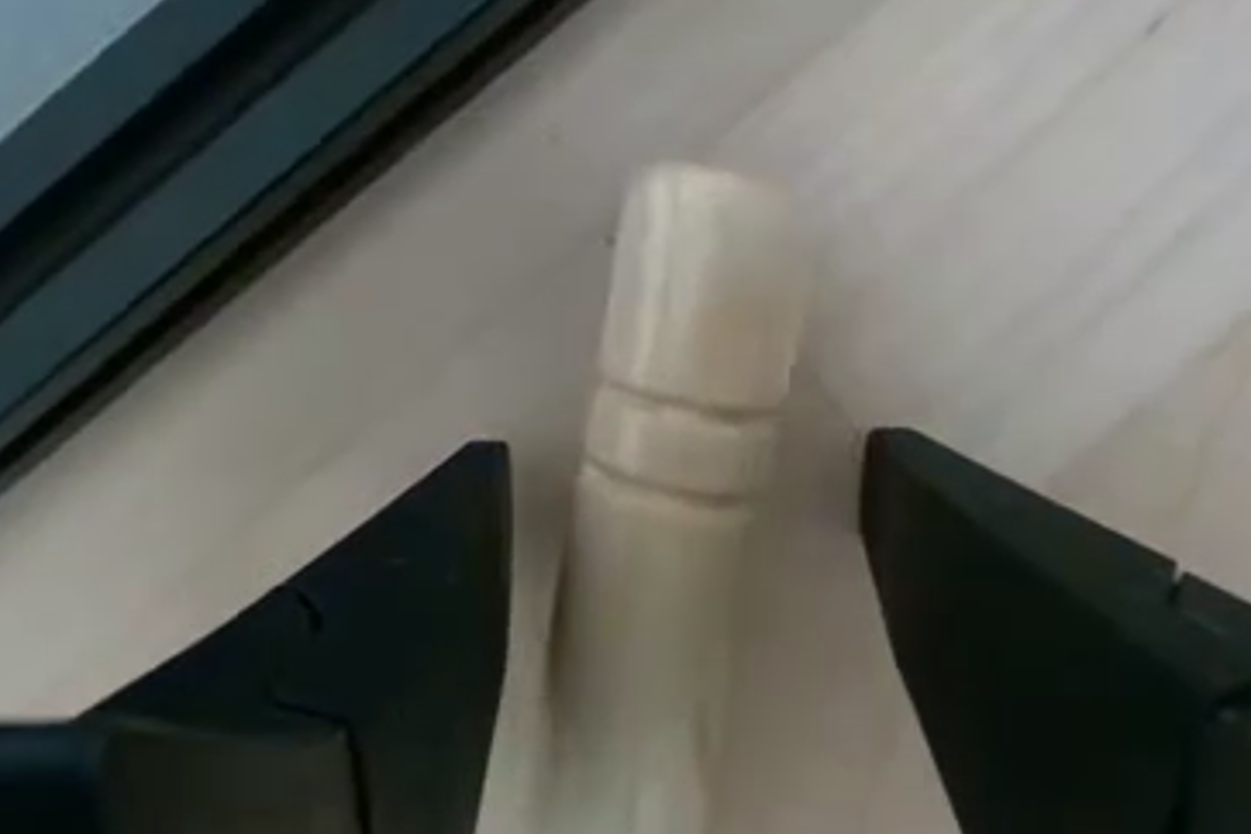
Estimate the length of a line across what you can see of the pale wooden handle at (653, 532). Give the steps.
Actual span: about 1.4 cm
Edge pixels: (574, 519), (737, 546)
Span in the image = sqrt((737 - 574)^2 + (546 - 519)^2) = 165 px
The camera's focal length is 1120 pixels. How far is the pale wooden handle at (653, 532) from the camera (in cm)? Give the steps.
Distance from the camera = focal length * actual span / span in the image = 1120 * 1.4 / 165 = 9.5 cm
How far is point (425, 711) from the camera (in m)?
0.072
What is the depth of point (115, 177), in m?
0.105
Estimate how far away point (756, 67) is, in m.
0.101
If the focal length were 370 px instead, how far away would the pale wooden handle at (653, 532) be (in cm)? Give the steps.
Distance from the camera = focal length * actual span / span in the image = 370 * 1.4 / 165 = 3.1 cm
